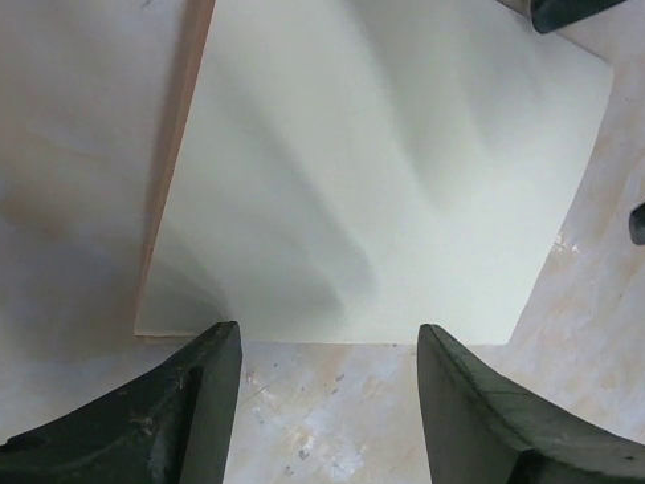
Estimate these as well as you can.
(1) distance from the spot at pixel x=183, y=456 to the spot at pixel x=221, y=44 in inches? No need to be exact.
Solution: 3
(2) Could you figure out which of the spot at pixel x=221, y=44 and the spot at pixel x=388, y=73 is farther away?
Solution: spot at pixel x=388, y=73
(3) Is it the case that the spot at pixel x=183, y=456 is closer to the camera than the spot at pixel x=131, y=39?
Solution: Yep.
(4) Which is closer: the spot at pixel x=219, y=55, the spot at pixel x=309, y=308?
Solution: spot at pixel x=219, y=55
(5) I'd like to know the distance between the spot at pixel x=168, y=442 and the spot at pixel x=131, y=39. Answer in inches. No need to be exact.
Solution: 3
(6) If I'm looking through this camera, how far away is the spot at pixel x=168, y=442 in inches? No need to be exact.
Solution: 3
(7) how far is it the spot at pixel x=219, y=55 to the spot at pixel x=388, y=73
Answer in inches. No need to be exact.
Solution: 2
